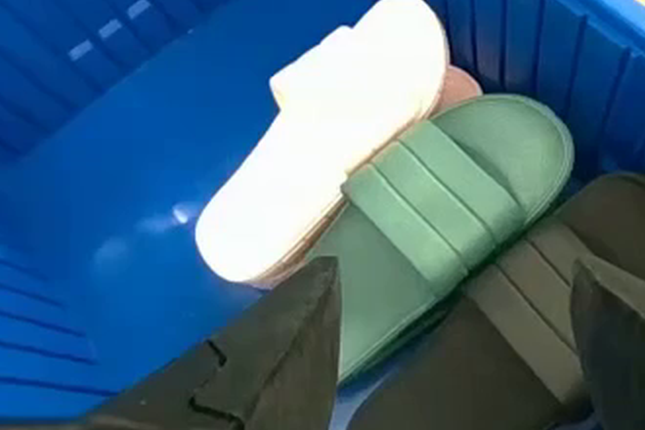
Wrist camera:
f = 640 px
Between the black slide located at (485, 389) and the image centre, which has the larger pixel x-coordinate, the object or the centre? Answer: The object.
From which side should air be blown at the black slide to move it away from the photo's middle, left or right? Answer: Left.
